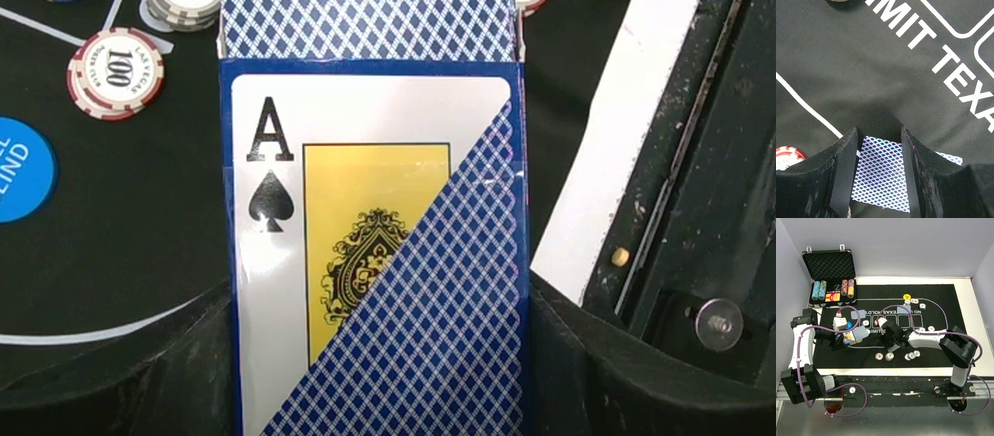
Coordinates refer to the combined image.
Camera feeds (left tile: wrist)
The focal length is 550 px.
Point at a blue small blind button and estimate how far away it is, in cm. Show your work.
Location: (6, 167)
Edge pixels: (9, 118), (9, 222)
Apparent size = 222 - 118 = 104 px
Physical size ≈ 5.0 cm
Depth = focal length · physical size / apparent size = 550 · 5.0 / 104 = 26.4 cm
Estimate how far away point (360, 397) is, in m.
0.113
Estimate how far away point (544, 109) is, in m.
0.301
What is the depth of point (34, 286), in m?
0.266
